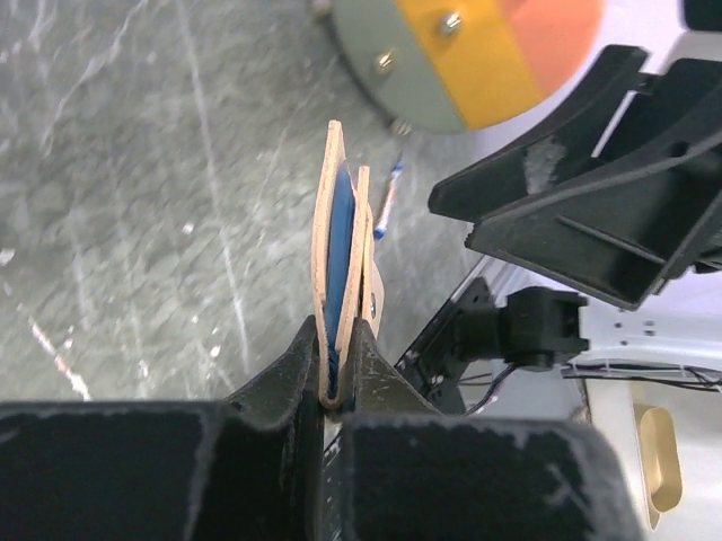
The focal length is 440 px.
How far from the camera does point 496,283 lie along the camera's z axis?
2.202ft

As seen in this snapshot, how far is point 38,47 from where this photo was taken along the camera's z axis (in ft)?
0.91

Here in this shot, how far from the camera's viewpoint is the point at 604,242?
0.600 ft

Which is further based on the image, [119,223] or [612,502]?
[119,223]

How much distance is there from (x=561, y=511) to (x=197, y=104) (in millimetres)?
384

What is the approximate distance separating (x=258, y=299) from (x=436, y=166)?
1.122 feet

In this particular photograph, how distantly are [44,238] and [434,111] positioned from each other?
14.65 inches

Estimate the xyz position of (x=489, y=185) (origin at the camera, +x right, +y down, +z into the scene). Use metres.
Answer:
(0.062, -0.042, 0.212)

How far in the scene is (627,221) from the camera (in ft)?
0.58

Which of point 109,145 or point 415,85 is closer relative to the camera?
point 109,145

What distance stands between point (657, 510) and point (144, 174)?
1032 mm

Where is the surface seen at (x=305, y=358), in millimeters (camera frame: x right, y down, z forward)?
(-13, 20, 105)

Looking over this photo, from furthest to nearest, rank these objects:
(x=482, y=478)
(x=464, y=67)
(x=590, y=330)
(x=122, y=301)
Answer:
(x=590, y=330), (x=464, y=67), (x=122, y=301), (x=482, y=478)

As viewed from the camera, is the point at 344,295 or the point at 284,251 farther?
the point at 284,251

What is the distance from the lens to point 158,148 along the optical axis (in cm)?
32.3

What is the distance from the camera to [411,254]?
1.729ft

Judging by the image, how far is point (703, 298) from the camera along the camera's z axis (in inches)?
24.82

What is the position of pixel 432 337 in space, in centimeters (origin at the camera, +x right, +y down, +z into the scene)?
(8.6, 7.6, 52.3)

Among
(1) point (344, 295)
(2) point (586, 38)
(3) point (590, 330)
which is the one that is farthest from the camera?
(3) point (590, 330)

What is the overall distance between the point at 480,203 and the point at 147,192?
0.763 ft

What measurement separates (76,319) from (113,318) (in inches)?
0.84

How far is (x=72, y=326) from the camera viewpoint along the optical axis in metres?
0.27

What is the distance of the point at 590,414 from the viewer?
0.89 meters
